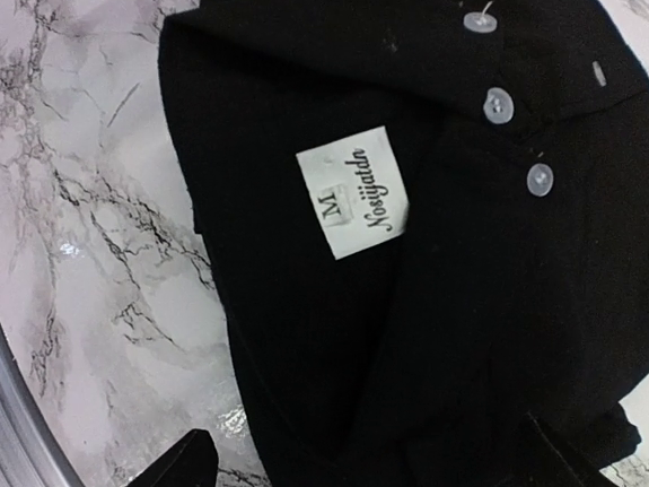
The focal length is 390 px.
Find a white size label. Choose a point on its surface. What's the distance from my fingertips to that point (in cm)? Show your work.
Where the fingertips would meet: at (356, 452), depth ≈ 9.4 cm
White size label: at (352, 191), depth ≈ 10.7 cm
Ahead = object depth − fingertip depth = 10.7 − 9.4 = 1.3 cm
Right of the fingertips ≈ -0.1 cm
Down from the fingertips ≈ -6.9 cm
Total distance = √(ahead² + right² + down²) = √(1.3² + (-0.1)² + (-6.9)²) = 7.0 cm
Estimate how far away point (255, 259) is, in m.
0.104
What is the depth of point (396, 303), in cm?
11.1
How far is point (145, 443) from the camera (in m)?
0.135
